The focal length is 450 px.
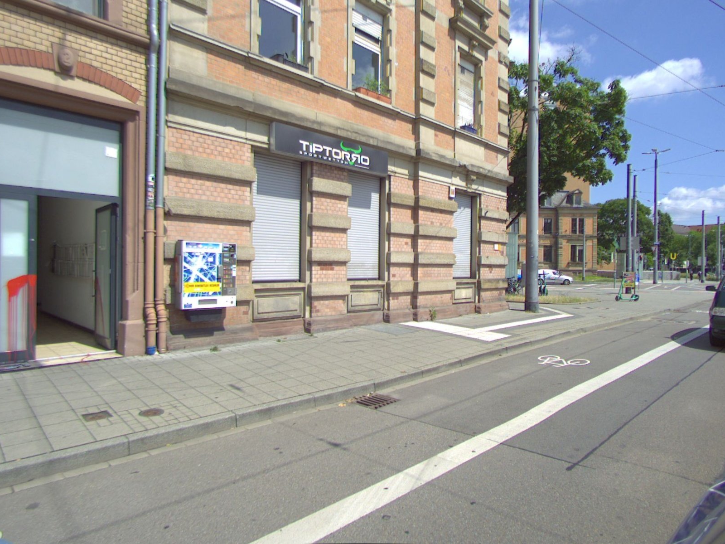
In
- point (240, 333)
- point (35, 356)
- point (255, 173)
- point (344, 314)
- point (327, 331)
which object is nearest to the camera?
point (35, 356)

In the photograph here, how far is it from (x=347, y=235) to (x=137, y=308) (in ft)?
15.3

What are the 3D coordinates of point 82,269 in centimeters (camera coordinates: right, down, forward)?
(-543, -5, 872)

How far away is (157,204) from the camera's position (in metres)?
6.75

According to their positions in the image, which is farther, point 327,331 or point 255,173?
point 327,331

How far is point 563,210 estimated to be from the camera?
231 feet

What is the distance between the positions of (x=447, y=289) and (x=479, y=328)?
209 cm

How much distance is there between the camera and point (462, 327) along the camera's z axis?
993cm

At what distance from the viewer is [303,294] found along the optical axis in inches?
352

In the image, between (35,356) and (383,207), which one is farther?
(383,207)

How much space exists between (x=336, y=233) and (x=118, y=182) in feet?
13.7

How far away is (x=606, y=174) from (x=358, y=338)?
17073 mm

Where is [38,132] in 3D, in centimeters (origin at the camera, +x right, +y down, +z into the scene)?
(-438, -181, 606)

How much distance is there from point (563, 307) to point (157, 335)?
13.1m

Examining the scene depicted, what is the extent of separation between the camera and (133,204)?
668 cm

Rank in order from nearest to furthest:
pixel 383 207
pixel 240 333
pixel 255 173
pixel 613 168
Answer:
1. pixel 240 333
2. pixel 255 173
3. pixel 383 207
4. pixel 613 168

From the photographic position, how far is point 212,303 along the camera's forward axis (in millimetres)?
7124

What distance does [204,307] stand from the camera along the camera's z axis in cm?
704

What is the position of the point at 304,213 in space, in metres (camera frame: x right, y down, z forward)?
(-1.15, -1.13, 8.96)

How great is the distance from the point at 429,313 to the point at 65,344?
297 inches

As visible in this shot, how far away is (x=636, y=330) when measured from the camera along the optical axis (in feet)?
35.9

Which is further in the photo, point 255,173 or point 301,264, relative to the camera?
point 301,264

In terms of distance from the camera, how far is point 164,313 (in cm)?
677
